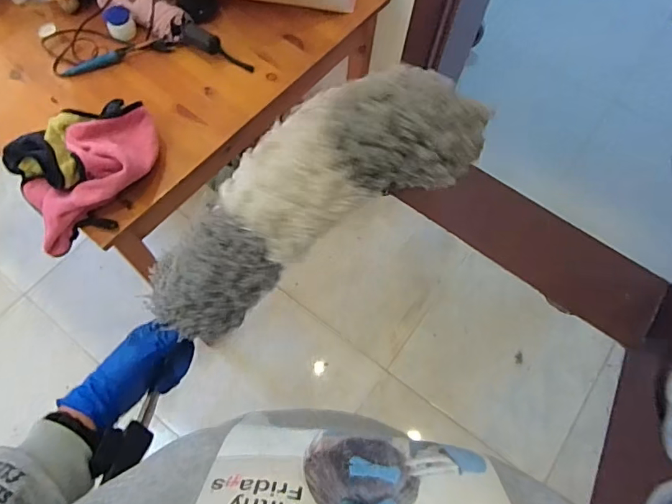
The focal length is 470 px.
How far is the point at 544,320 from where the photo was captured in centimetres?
137.8

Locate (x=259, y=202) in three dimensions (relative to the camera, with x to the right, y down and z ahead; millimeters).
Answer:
(-70, -45, 425)

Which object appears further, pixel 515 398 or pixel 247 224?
pixel 515 398

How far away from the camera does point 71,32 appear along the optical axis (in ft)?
2.814

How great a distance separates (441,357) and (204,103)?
96.7 cm

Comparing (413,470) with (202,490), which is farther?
(413,470)

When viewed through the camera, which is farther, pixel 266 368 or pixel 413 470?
pixel 266 368

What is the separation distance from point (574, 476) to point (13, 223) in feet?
6.217

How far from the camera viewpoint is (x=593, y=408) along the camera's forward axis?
50.09 inches

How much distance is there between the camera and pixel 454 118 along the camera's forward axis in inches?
16.04

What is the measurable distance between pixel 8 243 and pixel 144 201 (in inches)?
44.62

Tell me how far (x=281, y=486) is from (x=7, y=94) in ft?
2.883

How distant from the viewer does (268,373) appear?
1328 millimetres

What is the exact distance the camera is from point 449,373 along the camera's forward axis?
4.476ft

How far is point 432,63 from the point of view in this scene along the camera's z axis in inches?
42.30

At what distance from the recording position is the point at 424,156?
42.3 centimetres

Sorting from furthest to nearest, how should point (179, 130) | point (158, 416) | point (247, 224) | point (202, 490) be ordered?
point (158, 416) → point (179, 130) → point (247, 224) → point (202, 490)

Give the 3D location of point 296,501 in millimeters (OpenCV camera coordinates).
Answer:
(-21, 131, 244)

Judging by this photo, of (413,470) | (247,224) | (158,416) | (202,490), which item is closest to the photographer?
(202,490)

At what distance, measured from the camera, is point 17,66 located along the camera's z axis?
0.826 m

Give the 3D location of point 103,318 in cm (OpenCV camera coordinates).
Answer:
(-75.0, 21.4, 148.0)

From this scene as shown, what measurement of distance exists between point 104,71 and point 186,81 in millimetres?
150

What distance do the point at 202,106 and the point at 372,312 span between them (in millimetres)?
795
